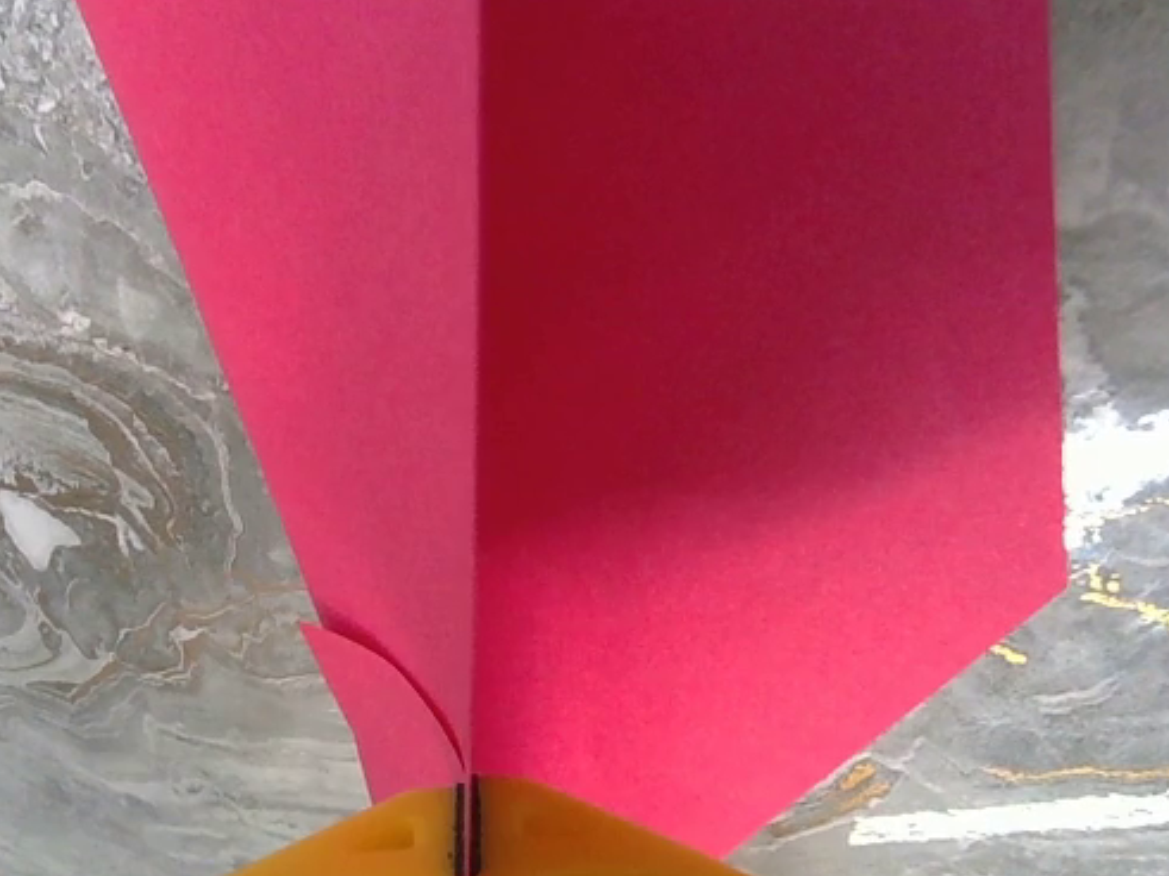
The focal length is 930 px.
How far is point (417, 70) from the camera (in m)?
0.092
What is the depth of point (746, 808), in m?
0.129
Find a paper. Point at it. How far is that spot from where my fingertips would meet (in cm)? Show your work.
Where the fingertips would meet: pixel (466, 831), depth ≈ 9.3 cm
Paper: pixel (613, 239), depth ≈ 9.3 cm
Forward = object depth − fingertip depth = 9.3 − 9.3 = 0.0 cm
Right of the fingertips ≈ 1.5 cm
Down from the fingertips ≈ -5.9 cm
Distance = √(forward² + right² + down²) = √(0.0² + 1.5² + (-5.9)²) = 6.1 cm
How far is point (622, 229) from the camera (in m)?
0.092
